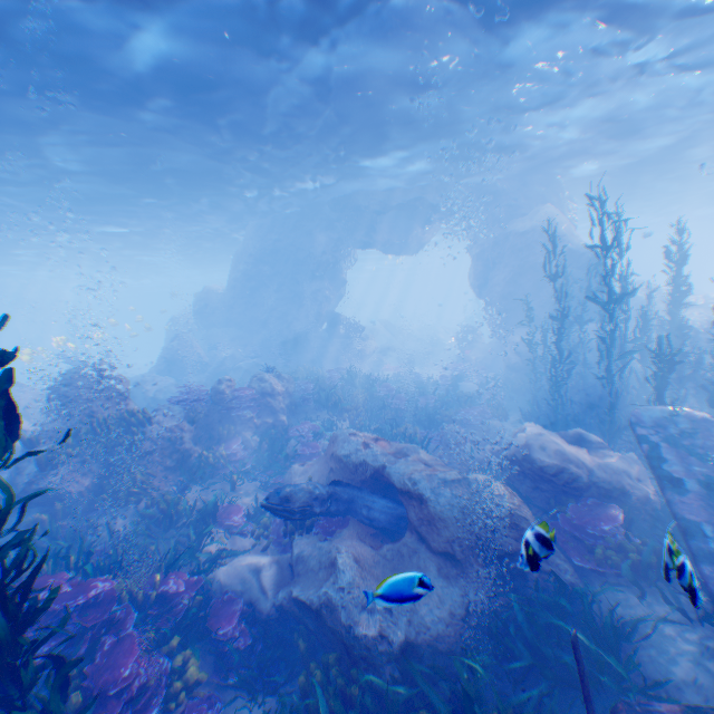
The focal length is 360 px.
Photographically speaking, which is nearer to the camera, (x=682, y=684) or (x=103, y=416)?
(x=682, y=684)

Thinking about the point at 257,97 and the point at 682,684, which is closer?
the point at 682,684

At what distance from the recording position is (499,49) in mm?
10562

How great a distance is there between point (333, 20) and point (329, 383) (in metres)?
13.1

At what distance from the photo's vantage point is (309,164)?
17562 millimetres

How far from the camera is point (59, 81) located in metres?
10.2

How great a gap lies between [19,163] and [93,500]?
1447 centimetres

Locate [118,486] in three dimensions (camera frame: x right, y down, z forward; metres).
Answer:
(-6.77, 3.69, 10.14)

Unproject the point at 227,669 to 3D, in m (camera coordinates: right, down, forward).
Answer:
(-2.36, 5.69, 6.49)

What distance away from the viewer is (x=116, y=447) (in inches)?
424

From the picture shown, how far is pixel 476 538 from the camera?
269 inches

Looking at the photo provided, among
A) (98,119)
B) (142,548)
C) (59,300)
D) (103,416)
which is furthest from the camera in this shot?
(59,300)

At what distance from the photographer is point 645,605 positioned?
20.4 ft

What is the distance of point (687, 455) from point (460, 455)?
5612mm

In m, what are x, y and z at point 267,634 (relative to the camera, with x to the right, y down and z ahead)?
(-1.82, 5.62, 7.24)

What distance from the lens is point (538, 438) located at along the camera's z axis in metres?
8.99

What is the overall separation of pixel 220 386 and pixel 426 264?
6629 cm

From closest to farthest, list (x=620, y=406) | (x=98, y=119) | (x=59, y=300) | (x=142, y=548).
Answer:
1. (x=142, y=548)
2. (x=98, y=119)
3. (x=620, y=406)
4. (x=59, y=300)

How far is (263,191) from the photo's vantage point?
2075 centimetres

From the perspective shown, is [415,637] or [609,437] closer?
[415,637]

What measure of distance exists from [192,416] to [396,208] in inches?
696

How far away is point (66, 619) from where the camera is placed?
397cm

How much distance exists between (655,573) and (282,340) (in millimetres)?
23963
